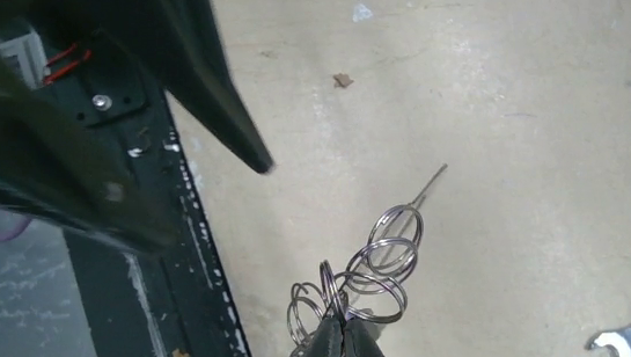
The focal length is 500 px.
Q: Which is farther away in this picture, pixel 331,16 or pixel 550,323?
A: pixel 331,16
Q: Could you check if pixel 545,0 is closer to the camera than 200 millimetres?
A: nope
Q: depth from camera for pixel 562,328
[millimeters] Just the number.
A: 371
Q: I'd like the distance from the camera to pixel 622,283. [millimeters] Just the number.
A: 374
Q: is pixel 540,220 further away than 200 millimetres from cam
A: yep
Q: How much distance separates the camera from pixel 595,162, in millimeters? Just the number.
A: 396
